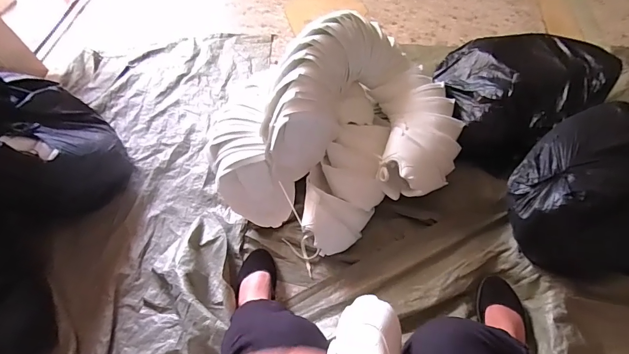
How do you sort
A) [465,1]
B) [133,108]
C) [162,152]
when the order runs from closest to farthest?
[162,152]
[133,108]
[465,1]

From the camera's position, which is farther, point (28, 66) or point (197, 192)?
point (28, 66)

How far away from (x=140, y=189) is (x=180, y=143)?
0.584 feet

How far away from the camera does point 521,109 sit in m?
0.905

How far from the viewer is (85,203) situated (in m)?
1.012

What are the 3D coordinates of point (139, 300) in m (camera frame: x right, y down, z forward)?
(-0.407, 0.289, 0.903)

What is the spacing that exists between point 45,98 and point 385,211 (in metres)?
0.915

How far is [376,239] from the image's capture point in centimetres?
90.9

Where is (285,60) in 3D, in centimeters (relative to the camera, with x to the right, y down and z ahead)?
(-6.5, -27.1, 87.7)

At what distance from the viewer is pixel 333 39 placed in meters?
0.892

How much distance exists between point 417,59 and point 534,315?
84.2 cm

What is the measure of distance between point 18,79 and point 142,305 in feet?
2.080

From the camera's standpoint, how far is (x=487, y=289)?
31.83 inches

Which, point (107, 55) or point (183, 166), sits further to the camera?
point (107, 55)

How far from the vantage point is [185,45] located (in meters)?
1.425

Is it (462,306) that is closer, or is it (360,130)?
(462,306)

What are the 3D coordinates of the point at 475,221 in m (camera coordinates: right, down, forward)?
(0.397, 0.110, 0.903)

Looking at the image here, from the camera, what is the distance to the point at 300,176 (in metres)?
0.960

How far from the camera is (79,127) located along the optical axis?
1.058 metres

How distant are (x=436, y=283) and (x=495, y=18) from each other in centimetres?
103.9

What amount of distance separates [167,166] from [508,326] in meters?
0.954

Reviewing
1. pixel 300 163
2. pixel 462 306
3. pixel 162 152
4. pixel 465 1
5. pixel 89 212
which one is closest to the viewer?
pixel 462 306

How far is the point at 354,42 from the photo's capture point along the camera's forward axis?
36.42 inches
